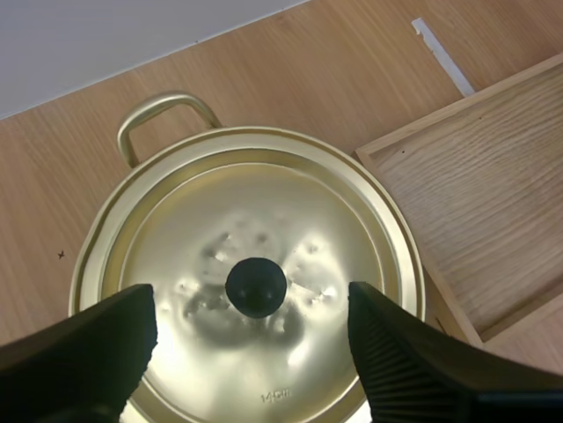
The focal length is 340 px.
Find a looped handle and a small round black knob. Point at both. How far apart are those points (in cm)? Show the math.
Looped handle: pixel (159, 103), depth: about 16.9 cm
Small round black knob: pixel (257, 284), depth: about 14.2 cm
Difference in the image plane: about 9.8 cm
Depth difference = 16.9 - 14.2 = 2.7 cm
Distance = sqrt(difference in the image plane^2 + depth difference^2) = sqrt(9.8^2 + 2.7^2) = 10.2 cm
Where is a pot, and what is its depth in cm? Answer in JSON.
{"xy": [273, 197], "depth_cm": 18.2}
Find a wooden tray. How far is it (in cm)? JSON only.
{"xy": [471, 172], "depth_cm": 26.4}
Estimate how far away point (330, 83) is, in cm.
28.4
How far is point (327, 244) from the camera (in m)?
0.177
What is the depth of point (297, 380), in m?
0.160
